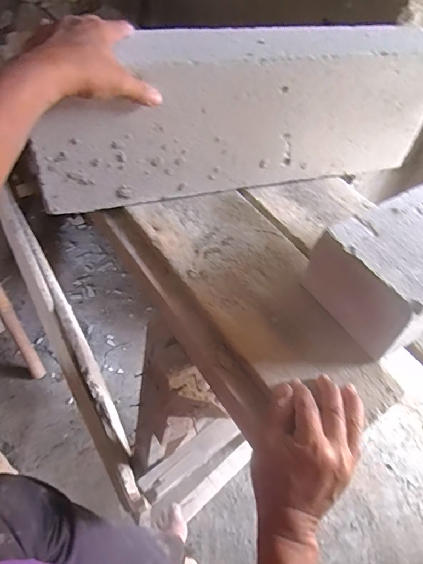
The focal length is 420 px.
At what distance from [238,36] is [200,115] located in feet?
0.346

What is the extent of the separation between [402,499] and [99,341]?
1.167 m

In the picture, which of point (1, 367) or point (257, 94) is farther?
point (1, 367)

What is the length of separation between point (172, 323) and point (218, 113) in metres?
0.267

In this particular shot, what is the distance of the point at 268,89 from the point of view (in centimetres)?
51.5

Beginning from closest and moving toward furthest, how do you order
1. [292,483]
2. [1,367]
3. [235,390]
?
[292,483], [235,390], [1,367]

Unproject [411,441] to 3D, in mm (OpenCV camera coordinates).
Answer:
(682, 544, 1434)

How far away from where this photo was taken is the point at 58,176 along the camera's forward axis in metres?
0.521

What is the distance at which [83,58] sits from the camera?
38.5 centimetres

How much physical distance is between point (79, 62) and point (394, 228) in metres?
0.364

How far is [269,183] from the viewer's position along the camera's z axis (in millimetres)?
645

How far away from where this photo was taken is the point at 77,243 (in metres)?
1.891

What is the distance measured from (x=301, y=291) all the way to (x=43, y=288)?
67.2cm

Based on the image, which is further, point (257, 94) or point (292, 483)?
point (257, 94)

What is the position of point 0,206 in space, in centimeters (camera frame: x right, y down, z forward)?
(-51.0, -18.2, 101.1)

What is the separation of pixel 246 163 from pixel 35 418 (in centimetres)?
121.7

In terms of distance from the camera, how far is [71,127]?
1.571ft

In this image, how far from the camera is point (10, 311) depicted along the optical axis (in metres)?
1.400

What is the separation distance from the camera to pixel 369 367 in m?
0.463

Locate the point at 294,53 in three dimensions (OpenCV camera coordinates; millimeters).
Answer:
(100, -274, 498)

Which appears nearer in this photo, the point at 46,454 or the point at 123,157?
the point at 123,157

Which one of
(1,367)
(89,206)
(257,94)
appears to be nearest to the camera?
(257,94)

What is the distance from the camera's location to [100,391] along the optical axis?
856 millimetres
